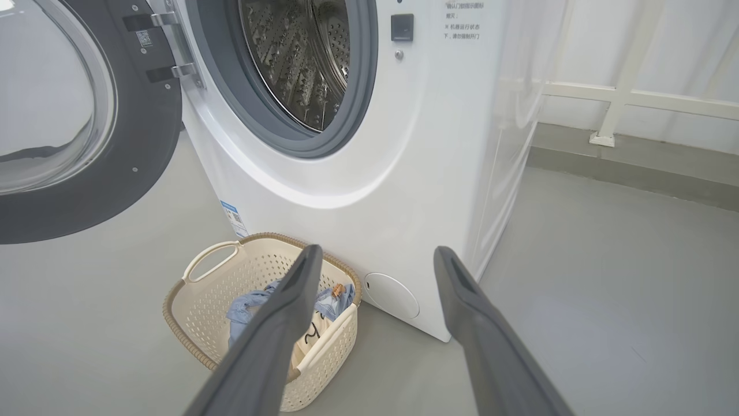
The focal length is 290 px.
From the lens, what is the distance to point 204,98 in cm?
50.3

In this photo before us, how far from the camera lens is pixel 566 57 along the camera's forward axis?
2.774 ft

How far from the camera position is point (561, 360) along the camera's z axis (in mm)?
438

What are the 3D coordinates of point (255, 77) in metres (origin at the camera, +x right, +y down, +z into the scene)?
(-0.198, -0.228, 0.497)

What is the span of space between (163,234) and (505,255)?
888mm

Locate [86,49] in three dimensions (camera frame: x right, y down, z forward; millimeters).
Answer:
(-380, -212, 362)

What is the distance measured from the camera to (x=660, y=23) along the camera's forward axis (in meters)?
0.697

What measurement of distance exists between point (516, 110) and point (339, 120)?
200 mm

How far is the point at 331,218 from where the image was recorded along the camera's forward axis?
17.80 inches

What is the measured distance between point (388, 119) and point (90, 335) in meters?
0.700

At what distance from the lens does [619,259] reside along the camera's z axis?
594mm

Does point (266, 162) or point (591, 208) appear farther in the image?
point (591, 208)

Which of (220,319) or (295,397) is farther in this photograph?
(220,319)

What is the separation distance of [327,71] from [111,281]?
692 millimetres

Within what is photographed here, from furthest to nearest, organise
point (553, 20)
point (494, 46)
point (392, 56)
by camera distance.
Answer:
point (553, 20) → point (392, 56) → point (494, 46)

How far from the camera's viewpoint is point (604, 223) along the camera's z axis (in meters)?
0.691

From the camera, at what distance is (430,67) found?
0.244 m

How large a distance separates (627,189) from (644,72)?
1.104ft

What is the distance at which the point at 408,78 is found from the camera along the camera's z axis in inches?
10.87

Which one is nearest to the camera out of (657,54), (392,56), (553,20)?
(392,56)

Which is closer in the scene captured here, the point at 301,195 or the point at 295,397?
the point at 295,397

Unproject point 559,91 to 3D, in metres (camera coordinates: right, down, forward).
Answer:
(0.580, -0.351, 0.851)

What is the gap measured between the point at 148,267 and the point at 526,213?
0.960 metres
